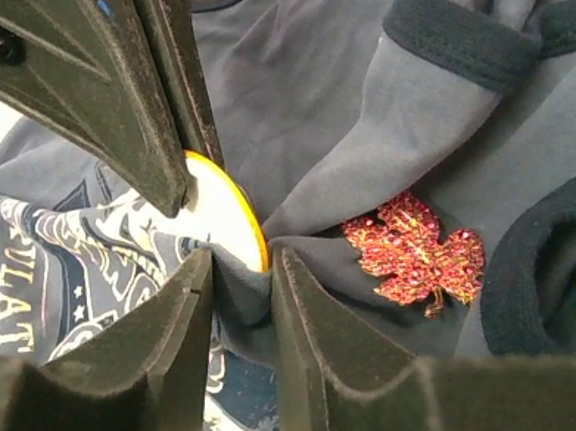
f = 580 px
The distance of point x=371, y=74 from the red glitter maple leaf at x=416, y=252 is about 2 in.
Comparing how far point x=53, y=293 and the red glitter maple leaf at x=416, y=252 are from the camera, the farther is point x=53, y=293.
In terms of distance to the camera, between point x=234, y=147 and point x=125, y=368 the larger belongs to point x=234, y=147.
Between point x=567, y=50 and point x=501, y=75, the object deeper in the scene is point x=567, y=50.
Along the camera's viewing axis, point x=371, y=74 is 6 in out.
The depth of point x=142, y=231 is 9 in.
